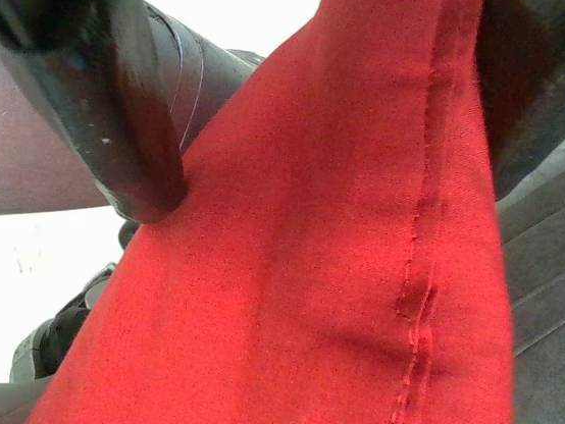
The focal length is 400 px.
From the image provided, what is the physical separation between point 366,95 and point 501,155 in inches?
0.95

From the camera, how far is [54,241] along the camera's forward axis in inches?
28.47

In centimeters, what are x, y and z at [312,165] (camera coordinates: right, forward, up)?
(0.6, 7.9, 0.9)

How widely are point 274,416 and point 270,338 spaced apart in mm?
13

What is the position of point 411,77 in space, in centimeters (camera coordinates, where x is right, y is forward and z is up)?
(2.1, 6.5, 2.1)

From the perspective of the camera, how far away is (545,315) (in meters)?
0.36

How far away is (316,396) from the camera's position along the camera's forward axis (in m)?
0.07

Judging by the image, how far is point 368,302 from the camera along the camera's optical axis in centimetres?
6.5

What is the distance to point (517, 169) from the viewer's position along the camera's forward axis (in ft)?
0.22

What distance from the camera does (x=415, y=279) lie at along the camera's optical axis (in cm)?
6.2

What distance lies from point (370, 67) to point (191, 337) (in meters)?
0.07

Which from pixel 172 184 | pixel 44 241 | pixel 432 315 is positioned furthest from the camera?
pixel 44 241

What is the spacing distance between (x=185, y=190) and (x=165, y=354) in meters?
0.04

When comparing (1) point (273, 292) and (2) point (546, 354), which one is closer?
(1) point (273, 292)

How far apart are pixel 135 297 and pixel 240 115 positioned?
5.1 cm

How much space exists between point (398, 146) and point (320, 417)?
0.150 ft

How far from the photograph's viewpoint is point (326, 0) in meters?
0.08

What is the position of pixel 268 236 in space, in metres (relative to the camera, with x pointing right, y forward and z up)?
(-0.003, 0.083, -0.005)

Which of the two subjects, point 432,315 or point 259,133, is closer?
point 432,315

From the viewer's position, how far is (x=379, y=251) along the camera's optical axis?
65 millimetres

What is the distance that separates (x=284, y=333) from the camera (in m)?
0.07

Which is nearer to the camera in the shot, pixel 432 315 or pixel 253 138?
pixel 432 315

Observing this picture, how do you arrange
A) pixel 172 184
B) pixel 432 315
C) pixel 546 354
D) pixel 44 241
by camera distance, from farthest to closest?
pixel 44 241
pixel 546 354
pixel 172 184
pixel 432 315
